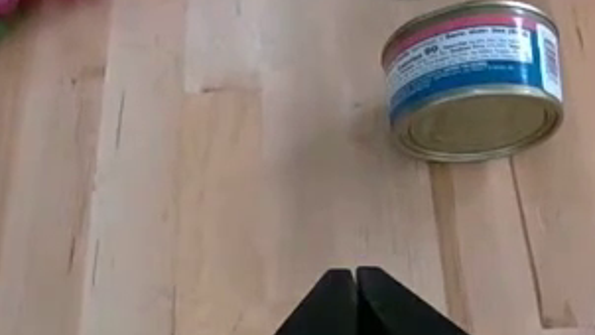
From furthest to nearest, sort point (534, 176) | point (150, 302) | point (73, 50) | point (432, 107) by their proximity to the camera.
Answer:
1. point (73, 50)
2. point (534, 176)
3. point (150, 302)
4. point (432, 107)

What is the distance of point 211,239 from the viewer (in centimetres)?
32.6

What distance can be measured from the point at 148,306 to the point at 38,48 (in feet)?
0.574

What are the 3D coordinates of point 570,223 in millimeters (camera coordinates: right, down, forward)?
(139, 29, 325)

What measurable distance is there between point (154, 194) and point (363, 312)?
26.3 cm

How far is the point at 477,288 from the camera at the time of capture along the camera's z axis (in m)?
0.311

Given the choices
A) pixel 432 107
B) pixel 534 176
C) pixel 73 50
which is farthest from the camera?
pixel 73 50

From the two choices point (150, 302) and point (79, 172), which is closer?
point (150, 302)

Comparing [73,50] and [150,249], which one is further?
[73,50]

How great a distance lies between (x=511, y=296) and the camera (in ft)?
1.013

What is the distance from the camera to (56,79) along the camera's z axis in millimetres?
373

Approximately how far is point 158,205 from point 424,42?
6.17 inches

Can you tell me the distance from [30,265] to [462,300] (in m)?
0.215

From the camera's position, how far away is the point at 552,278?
312mm

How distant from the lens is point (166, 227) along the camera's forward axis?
330 millimetres

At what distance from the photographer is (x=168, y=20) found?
390mm

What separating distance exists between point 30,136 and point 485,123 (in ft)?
0.792

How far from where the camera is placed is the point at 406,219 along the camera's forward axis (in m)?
0.329

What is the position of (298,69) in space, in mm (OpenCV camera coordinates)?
(1, -56, 372)

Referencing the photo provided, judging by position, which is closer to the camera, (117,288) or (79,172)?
(117,288)

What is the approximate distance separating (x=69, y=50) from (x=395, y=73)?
19.8cm

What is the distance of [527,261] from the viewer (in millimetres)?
316

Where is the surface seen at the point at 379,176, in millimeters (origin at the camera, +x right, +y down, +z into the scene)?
(43, 5, 340)
